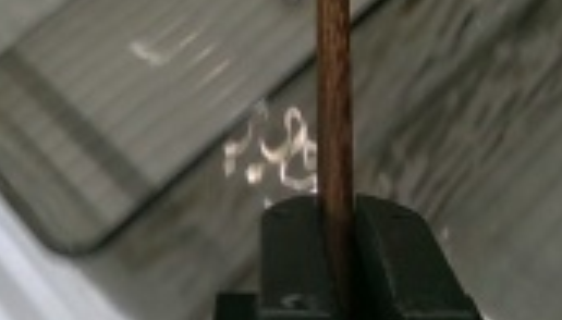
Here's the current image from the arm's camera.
**Question:** From the camera's point of view, is the spot at pixel (181, 135) more than 200 mm away? Return a boolean.
**Answer:** true

**Question:** I need the actual distance from the spot at pixel (1, 119) to the spot at pixel (194, 187), not the on-screen one. No need to be exact. Reply in plain English.
**Answer:** I'd say 144 mm.

**Question:** Which of these is closer to the viewer: the spot at pixel (194, 187) or the spot at pixel (334, 200)? Reply in plain English.
**Answer:** I'd say the spot at pixel (334, 200).

